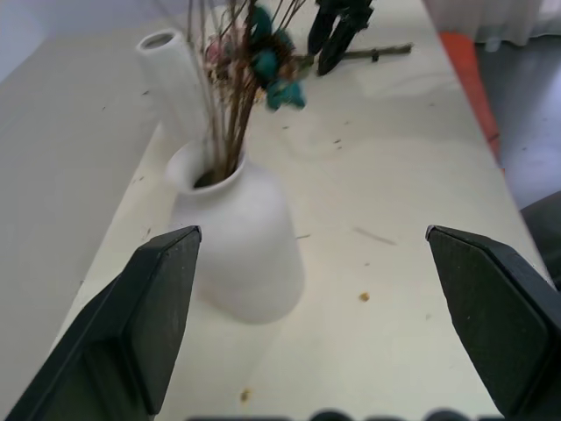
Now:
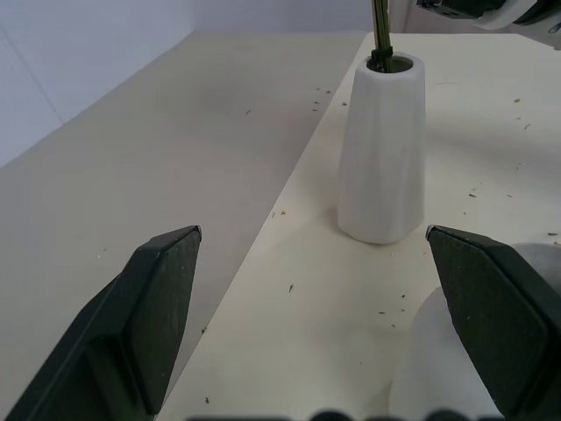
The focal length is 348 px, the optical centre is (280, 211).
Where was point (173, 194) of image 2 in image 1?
[50, 179]
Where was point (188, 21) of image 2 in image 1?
[42, 18]
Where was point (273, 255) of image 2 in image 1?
[136, 204]
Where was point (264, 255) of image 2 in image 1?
[129, 206]
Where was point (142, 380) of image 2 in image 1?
on the gripper
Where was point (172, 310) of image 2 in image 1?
on the gripper
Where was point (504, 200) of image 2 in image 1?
[312, 118]
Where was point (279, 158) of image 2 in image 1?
[138, 128]
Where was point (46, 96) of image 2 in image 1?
out of view
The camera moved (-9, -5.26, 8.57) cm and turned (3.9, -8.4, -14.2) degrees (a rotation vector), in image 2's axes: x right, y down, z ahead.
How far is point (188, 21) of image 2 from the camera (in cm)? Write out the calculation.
In image 1: (42, 18)
Lens distortion: small
Corrected for the turn = (42, 18) rotated by (-3.9, 8.4, 14.2) degrees = (161, 20)
Disparity in x = 161 − 188 = -27 px
Pixels from centre = 161 − 280 = -119 px
Depth = (focal length × move right − pixels from centre × move ahead) / disparity = (348 × (-9) − (-119) × 8.57) / (-27) = (-3132 − (-1019.83)) / (-27) = -2112.17 / (-27) = 78.2 cm
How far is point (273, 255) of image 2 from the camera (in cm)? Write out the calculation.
In image 1: (136, 204)
Lens distortion: small
Corrected for the turn = (136, 204) rotated by (-3.9, 8.4, 14.2) degrees = (195, 200)
Disparity in x = 195 − 273 = -78 px
Pixels from centre = 195 − 280 = -85 px
Depth = (focal length × move right − pixels from centre × move ahead) / disparity = (348 × (-9) − (-85) × 8.57) / (-78) = (-3132 − (-728.45)) / (-78) = -2403.55 / (-78) = 30.8 cm
